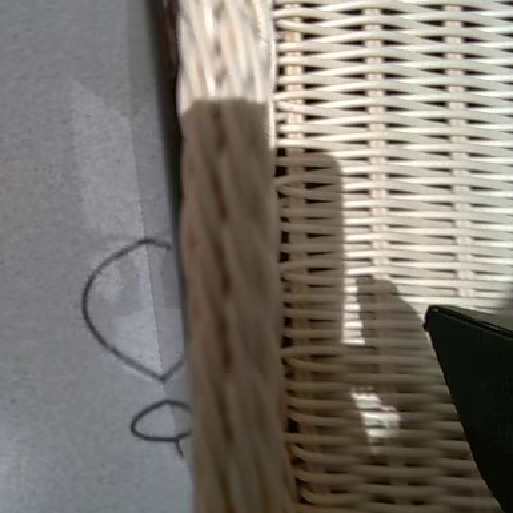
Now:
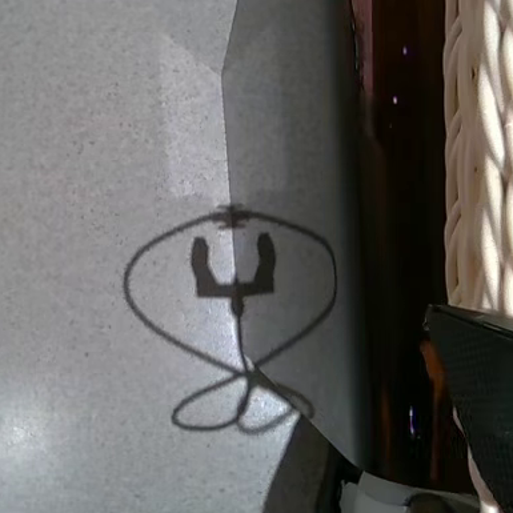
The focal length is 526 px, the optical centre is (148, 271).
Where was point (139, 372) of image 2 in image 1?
[66, 416]
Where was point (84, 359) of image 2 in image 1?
[10, 406]
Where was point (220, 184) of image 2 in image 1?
[135, 225]
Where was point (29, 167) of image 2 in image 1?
out of view
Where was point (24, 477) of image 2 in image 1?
out of view
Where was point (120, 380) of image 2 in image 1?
[48, 425]
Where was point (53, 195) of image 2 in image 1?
out of view
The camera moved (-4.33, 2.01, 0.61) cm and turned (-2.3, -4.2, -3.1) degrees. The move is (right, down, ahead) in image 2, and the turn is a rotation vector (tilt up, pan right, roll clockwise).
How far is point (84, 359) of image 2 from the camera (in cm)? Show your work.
In image 1: (10, 406)
Lens distortion: small
Without the rotation = (10, 406) rotated by (2.3, 4.2, 3.1) degrees = (45, 375)
Shift in x = 45 − 84 = -39 px
Pixels from centre = 45 − 148 = -103 px
Depth = (focal length × move right − pixels from centre × move ahead) ÷ shift = (526 × (-4.33) − (-103) × 0.61) ÷ (-39) = (-2277.58 − (-62.83)) ÷ (-39) = -2214.75 ÷ (-39) = 56.8 cm
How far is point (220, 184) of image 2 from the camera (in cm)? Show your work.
In image 1: (135, 225)
Lens distortion: small
Without the rotation = (135, 225) rotated by (2.3, 4.2, 3.1) degrees = (177, 204)
Shift in x = 177 − 220 = -43 px
Pixels from centre = 177 − 148 = 29 px
Depth = (focal length × move right − pixels from centre × move ahead) ÷ shift = (526 × (-4.33) − 29 × 0.61) ÷ (-43) = (-2277.58 − 17.69) ÷ (-43) = -2295.27 ÷ (-43) = 53.4 cm
